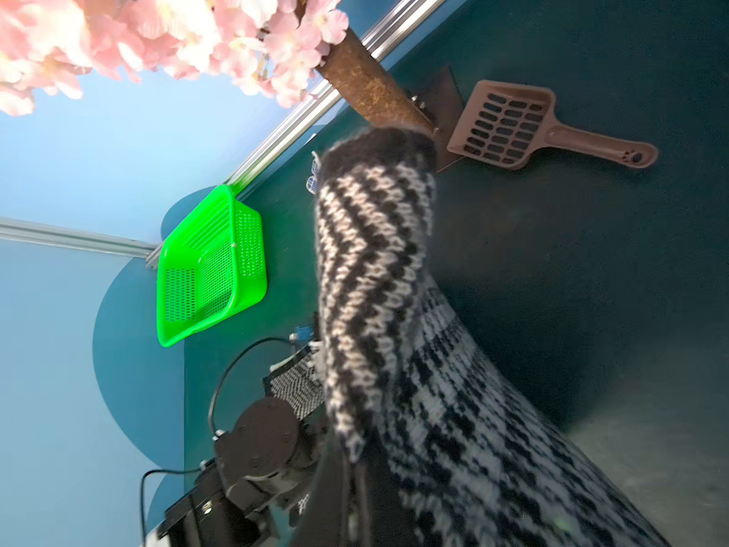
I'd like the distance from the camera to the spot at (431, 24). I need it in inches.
~18.4 inches
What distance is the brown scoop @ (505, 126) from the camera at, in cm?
~37.2 centimetres
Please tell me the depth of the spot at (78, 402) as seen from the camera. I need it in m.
~0.696 metres
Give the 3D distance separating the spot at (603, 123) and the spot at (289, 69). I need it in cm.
~31.6 centimetres
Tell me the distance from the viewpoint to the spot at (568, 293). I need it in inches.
~12.9 inches
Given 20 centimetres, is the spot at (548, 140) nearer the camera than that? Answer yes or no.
No
